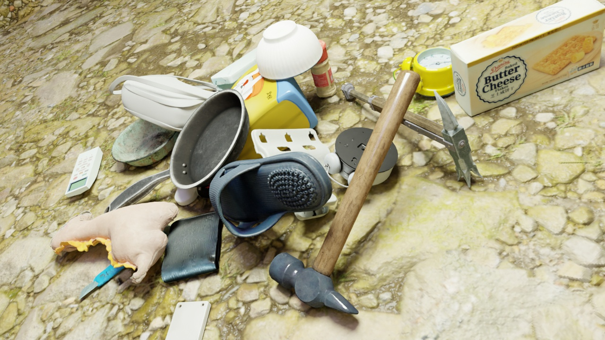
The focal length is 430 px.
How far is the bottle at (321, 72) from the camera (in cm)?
81.8
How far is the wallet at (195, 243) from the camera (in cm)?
67.3
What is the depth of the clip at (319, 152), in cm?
65.6
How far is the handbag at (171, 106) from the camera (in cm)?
91.1
